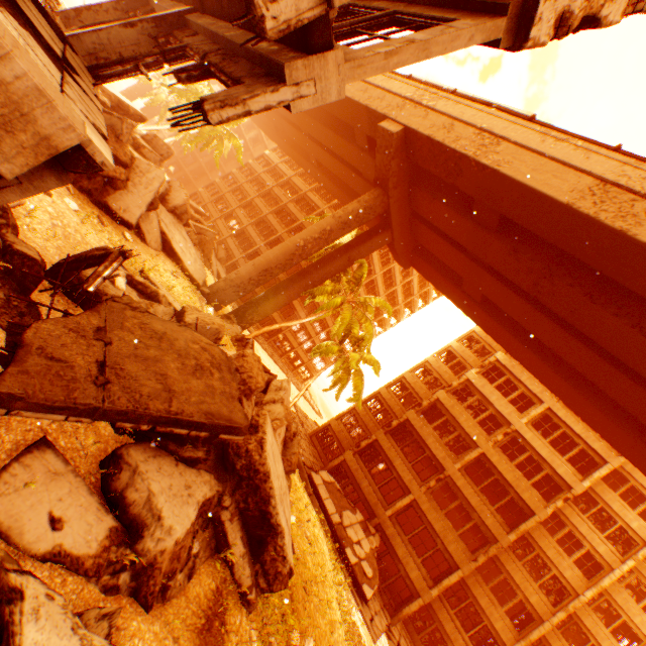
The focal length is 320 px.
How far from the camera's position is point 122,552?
434cm

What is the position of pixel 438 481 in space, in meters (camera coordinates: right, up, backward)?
(8.37, -11.51, -23.39)

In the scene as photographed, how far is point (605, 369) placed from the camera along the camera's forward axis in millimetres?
14852

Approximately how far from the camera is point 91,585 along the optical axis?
3891 mm

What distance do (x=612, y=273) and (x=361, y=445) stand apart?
1973 cm

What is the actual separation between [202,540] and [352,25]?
28.6 feet

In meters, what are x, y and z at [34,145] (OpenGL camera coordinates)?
(-2.19, 1.35, -2.46)

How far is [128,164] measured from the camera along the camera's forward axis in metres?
12.8

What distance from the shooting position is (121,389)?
4.54 metres

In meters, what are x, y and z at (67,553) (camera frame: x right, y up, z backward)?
(-3.04, -2.74, -3.84)

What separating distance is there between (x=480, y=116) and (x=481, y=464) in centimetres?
2499

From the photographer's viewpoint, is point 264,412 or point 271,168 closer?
point 264,412

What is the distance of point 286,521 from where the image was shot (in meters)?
7.26

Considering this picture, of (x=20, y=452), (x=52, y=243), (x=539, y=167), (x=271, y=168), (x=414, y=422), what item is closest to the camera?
(x=20, y=452)

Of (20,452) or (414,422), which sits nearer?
(20,452)

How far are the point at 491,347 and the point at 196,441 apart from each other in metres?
32.5

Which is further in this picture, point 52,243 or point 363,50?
point 52,243

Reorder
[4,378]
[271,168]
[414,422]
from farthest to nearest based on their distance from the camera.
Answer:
1. [271,168]
2. [414,422]
3. [4,378]

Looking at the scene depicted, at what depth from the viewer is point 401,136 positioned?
726 inches

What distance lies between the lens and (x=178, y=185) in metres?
19.3

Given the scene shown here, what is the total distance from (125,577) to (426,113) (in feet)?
71.1

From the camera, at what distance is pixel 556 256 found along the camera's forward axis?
14.9m

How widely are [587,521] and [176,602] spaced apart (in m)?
30.8
